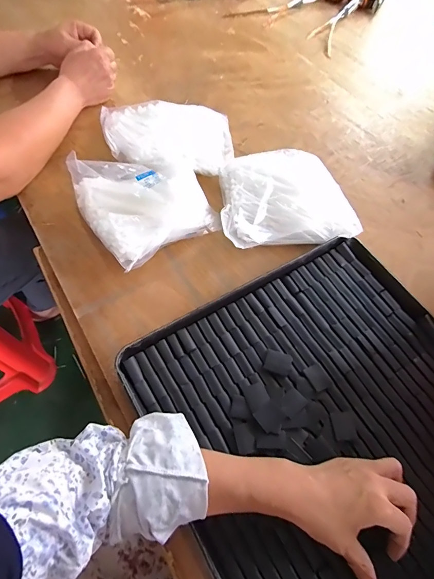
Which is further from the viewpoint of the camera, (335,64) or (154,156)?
(335,64)

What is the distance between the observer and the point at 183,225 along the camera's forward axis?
0.517 meters

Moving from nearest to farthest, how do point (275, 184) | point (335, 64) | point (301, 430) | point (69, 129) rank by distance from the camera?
point (301, 430)
point (275, 184)
point (69, 129)
point (335, 64)

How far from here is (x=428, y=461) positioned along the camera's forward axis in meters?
0.370

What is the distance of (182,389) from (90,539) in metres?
0.166

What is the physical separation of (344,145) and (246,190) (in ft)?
0.875

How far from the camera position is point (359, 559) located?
31.3 cm

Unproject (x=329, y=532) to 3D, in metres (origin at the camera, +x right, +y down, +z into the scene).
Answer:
(0.100, 0.216, 0.303)

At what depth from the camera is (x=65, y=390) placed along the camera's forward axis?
1148 millimetres

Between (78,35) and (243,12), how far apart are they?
0.504 metres

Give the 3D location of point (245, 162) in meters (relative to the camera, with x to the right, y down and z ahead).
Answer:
(0.048, -0.212, 0.572)

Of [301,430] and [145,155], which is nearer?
[301,430]

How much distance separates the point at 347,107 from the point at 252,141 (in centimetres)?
25.2

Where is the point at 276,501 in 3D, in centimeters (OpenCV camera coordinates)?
(5.2, 18.7, 30.1)

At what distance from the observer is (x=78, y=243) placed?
0.516 meters

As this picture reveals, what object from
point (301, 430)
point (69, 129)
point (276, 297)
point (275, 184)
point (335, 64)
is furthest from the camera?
point (335, 64)

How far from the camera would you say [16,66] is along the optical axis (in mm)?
715

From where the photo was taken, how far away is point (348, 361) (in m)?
0.424

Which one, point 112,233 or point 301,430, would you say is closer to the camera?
point 301,430

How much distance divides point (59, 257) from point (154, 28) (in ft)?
2.342

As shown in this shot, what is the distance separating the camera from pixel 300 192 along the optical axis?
53.5 cm

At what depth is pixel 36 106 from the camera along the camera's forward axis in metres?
0.572

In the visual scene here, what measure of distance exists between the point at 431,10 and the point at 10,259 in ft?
4.754
